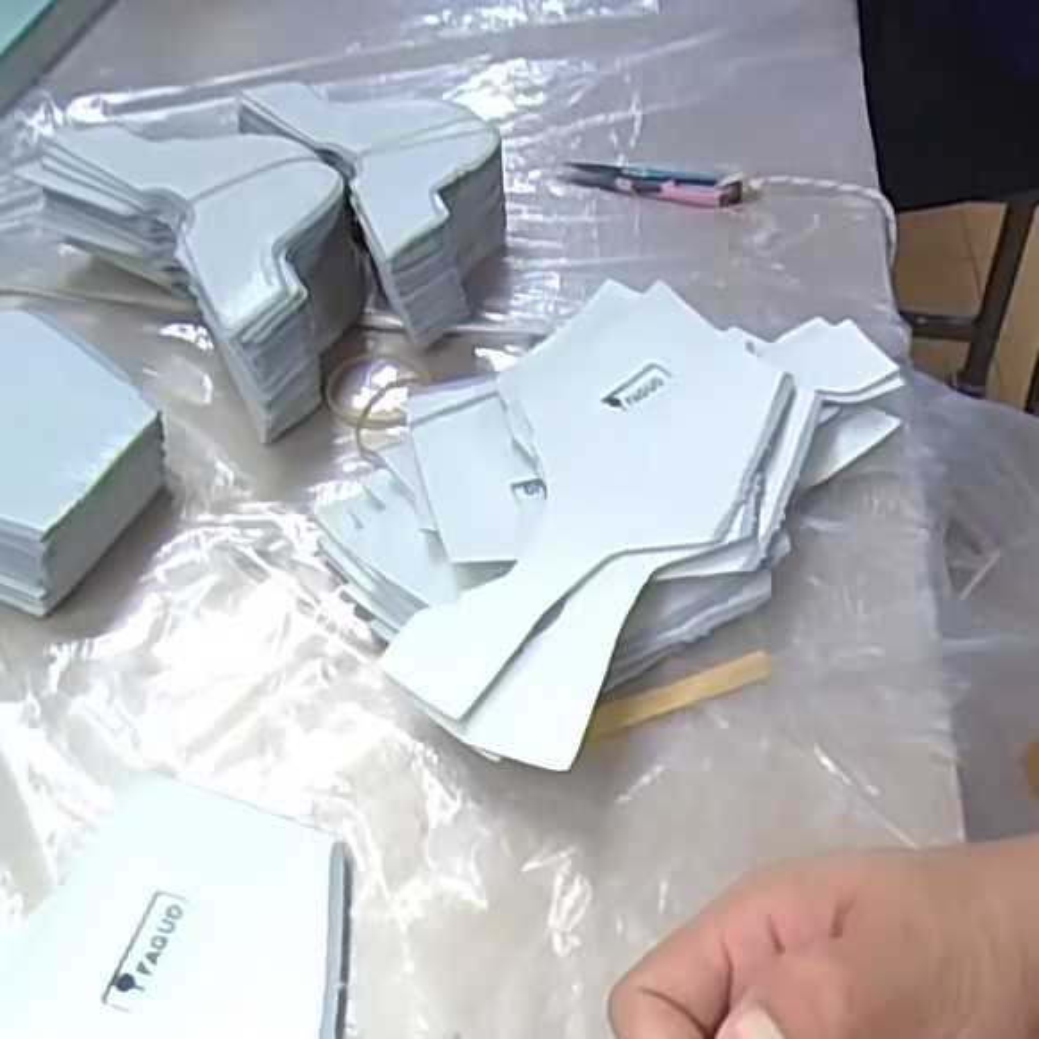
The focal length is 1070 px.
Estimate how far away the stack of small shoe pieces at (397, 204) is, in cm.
53.9
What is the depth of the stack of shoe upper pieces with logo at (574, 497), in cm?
43.5
